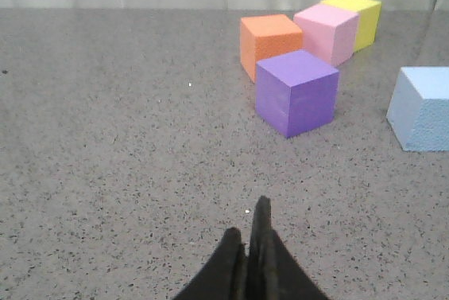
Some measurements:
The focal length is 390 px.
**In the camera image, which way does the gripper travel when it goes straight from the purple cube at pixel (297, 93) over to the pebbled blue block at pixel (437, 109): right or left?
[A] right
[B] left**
[A] right

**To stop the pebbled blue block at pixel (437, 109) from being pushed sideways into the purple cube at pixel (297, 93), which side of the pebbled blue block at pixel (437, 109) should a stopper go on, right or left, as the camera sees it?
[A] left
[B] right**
[A] left

